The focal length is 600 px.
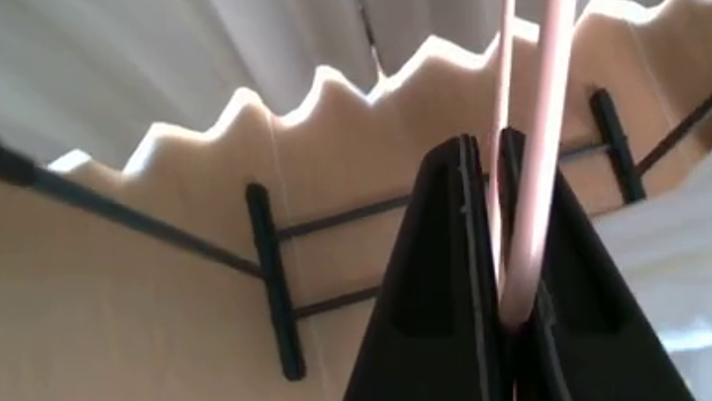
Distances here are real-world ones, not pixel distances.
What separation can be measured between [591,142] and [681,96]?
0.708 ft

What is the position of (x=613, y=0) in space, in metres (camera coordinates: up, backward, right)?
(0.425, -1.189, 0.545)

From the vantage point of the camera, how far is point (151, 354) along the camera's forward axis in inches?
49.02

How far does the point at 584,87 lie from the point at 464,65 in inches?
10.53

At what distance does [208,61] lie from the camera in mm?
1096

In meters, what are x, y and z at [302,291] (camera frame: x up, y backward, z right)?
(-0.182, -1.237, -0.103)

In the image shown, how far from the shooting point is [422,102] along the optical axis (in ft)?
4.263

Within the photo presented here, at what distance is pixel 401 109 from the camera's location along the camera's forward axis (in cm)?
130.1

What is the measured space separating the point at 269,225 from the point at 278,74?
0.308 m

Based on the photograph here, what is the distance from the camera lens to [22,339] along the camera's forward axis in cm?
129.9

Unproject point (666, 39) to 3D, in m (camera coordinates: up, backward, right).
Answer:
(0.349, -1.195, 0.669)

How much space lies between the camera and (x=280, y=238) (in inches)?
49.49

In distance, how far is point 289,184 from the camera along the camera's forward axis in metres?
1.292

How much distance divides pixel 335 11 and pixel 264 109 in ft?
1.222

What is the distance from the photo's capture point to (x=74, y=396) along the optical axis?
1246 millimetres

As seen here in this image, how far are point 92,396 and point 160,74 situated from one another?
64.1cm

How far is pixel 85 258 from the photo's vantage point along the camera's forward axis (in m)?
1.330

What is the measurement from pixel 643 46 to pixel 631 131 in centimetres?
20.2
